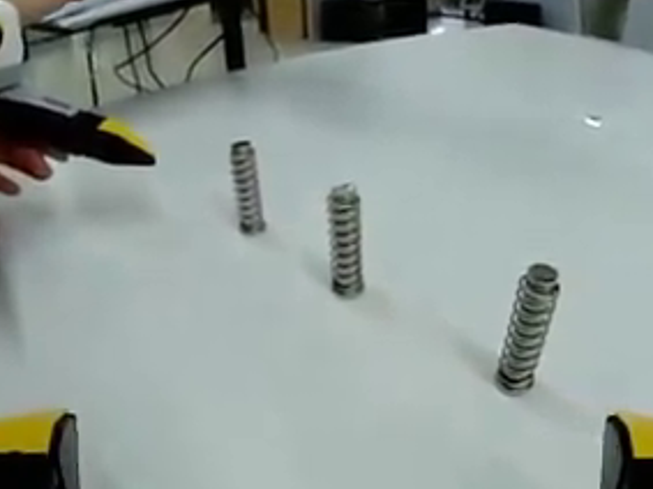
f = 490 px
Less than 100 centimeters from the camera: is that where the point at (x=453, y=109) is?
yep

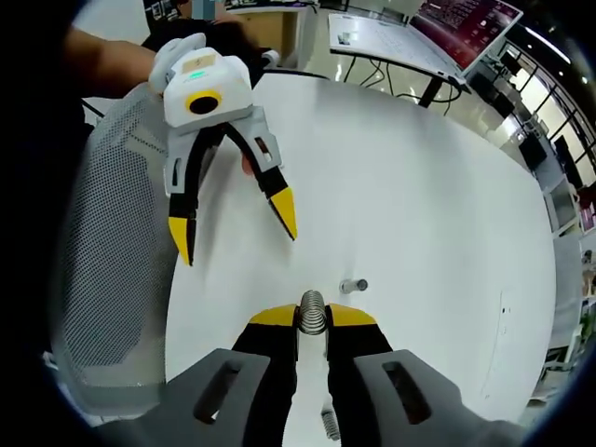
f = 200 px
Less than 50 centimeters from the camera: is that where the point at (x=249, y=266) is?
yep

